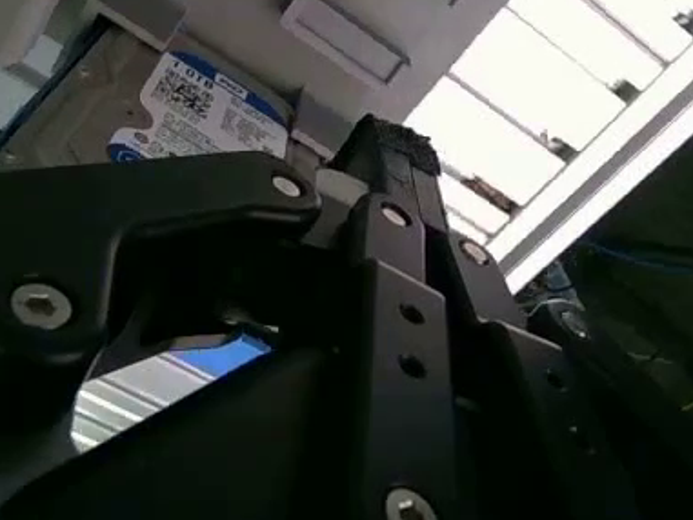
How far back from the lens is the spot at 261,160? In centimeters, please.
11.4
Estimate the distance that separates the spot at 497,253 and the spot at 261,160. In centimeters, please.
28.2
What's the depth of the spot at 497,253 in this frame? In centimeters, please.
38.0
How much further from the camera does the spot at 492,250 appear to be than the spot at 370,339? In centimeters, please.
29.4
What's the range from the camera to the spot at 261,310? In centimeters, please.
10.9
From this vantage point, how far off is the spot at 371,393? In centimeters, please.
7.7
